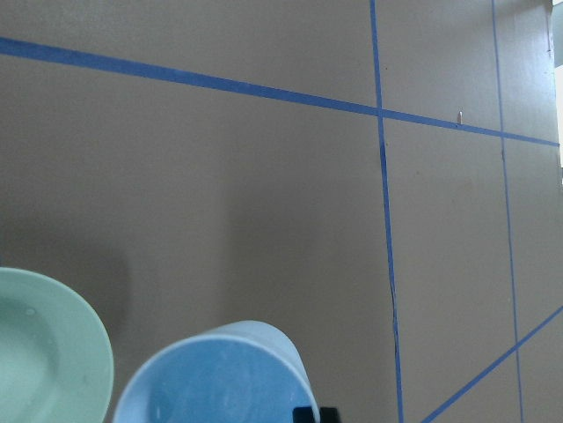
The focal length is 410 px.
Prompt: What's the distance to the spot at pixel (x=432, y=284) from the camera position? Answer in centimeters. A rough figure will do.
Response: It's about 56 cm away.

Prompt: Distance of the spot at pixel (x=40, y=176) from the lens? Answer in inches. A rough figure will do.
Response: About 9 in from the camera.

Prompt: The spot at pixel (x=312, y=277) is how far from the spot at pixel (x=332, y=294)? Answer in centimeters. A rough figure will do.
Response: Looks like 3 cm.

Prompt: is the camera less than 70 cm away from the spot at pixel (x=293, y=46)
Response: Yes

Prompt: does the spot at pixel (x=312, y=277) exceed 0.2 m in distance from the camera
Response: Yes

